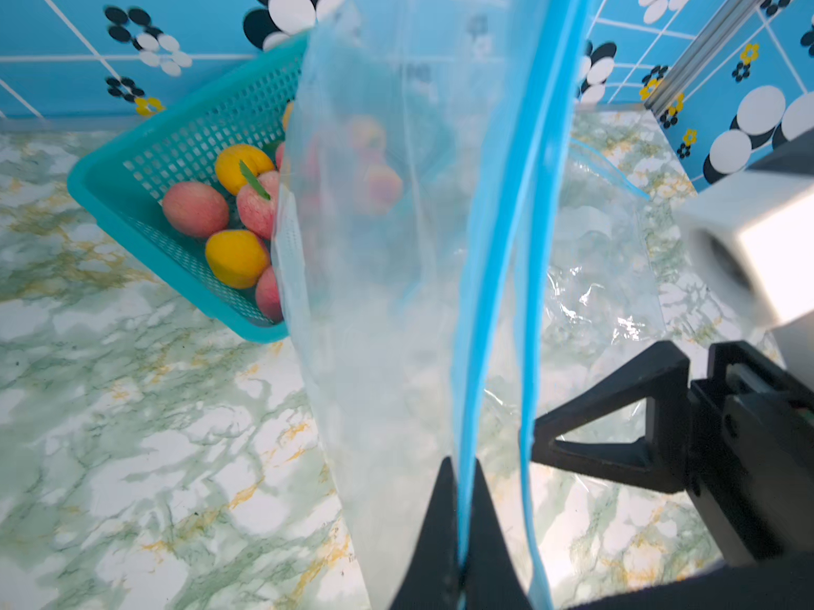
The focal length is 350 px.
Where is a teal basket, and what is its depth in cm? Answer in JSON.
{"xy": [123, 177], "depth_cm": 37.3}
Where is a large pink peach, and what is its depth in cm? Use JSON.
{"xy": [196, 210], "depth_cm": 40.7}
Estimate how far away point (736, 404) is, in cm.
12.8
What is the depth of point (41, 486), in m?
0.330
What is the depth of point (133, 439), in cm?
35.8
